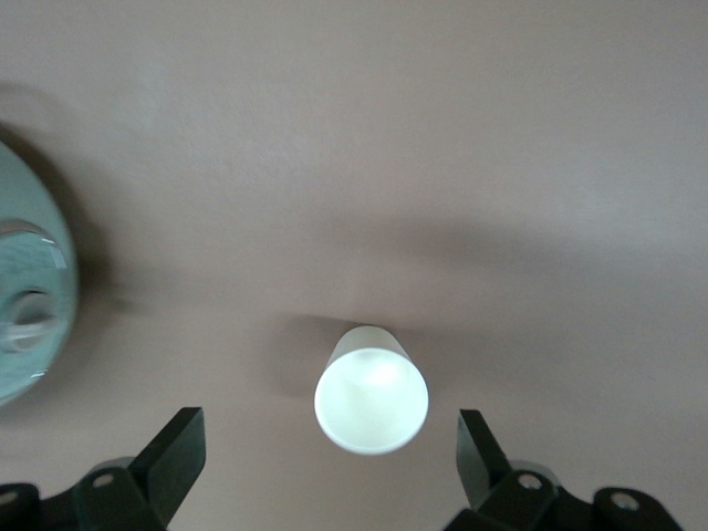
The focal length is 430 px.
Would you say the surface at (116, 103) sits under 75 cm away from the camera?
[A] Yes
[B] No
A
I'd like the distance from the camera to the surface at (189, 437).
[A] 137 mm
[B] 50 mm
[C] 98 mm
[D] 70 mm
A
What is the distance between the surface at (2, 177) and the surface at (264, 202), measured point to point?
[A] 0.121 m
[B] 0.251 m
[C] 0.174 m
C
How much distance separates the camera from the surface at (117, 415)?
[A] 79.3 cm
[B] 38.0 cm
B
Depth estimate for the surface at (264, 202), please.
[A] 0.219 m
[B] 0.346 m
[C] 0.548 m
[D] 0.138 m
B
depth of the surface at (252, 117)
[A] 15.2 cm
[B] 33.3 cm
B
